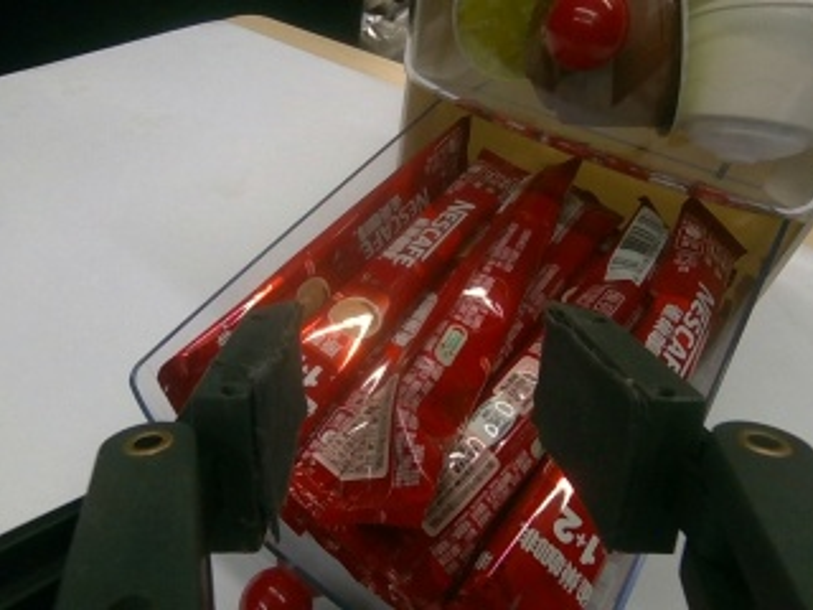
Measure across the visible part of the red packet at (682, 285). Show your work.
Real size ~ 2.0 cm
Edge pixels: (655, 274), (721, 301)
Size in the image = sqrt((721 - 655)**2 + (301 - 274)**2) = 71 px
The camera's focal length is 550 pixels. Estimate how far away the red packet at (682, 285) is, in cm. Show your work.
Depth = focal length * real size / size in the image = 550 * 2.0 / 71 = 15.5 cm
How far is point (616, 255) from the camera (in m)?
0.177
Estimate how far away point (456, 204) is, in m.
0.196
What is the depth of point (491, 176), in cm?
20.9
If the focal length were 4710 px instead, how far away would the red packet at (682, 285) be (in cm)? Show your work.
Depth = focal length * real size / size in the image = 4710 * 2.0 / 71 = 132.7 cm
